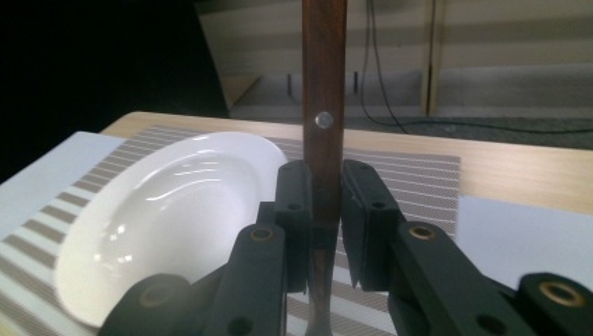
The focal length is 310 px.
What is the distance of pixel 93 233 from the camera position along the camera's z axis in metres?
0.28

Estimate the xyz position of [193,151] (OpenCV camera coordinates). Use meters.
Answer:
(-0.114, -0.017, 0.339)

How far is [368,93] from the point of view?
153.7 centimetres

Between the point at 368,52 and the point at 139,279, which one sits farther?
the point at 368,52

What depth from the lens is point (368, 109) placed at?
5.151 ft

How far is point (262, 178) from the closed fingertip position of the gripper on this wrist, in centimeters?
17.4

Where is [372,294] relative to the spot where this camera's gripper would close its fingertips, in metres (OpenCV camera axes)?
(0.044, 0.081, 0.095)

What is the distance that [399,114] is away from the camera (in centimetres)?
150.5

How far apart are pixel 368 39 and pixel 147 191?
3.811 feet

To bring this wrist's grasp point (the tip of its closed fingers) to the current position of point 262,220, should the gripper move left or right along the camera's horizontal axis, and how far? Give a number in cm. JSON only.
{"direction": "left", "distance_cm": 1.8}

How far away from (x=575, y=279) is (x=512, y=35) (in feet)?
3.97

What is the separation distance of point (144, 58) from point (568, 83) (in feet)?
5.77

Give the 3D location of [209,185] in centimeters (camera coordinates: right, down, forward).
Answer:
(-9.2, 1.9, 32.1)

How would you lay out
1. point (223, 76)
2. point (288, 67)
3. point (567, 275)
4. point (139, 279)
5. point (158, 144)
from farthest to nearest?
point (223, 76), point (288, 67), point (158, 144), point (139, 279), point (567, 275)

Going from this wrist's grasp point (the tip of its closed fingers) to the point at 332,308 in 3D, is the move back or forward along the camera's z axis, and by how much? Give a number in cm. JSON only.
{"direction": "forward", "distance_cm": 9.4}

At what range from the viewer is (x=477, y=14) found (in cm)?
108.0

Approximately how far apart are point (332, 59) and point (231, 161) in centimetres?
24.8

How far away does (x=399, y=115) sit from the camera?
4.902 ft

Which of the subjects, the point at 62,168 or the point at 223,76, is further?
the point at 223,76

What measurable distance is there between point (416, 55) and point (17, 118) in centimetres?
129.9

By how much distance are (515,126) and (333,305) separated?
1.43 metres

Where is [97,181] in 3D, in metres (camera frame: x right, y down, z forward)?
(-0.257, 0.018, 0.391)

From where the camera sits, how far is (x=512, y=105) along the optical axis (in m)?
1.36

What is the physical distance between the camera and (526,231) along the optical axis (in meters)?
0.22

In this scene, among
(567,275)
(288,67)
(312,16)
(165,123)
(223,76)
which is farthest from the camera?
(223,76)

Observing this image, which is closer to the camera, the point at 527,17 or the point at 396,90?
the point at 527,17

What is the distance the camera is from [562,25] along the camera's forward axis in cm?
101.4
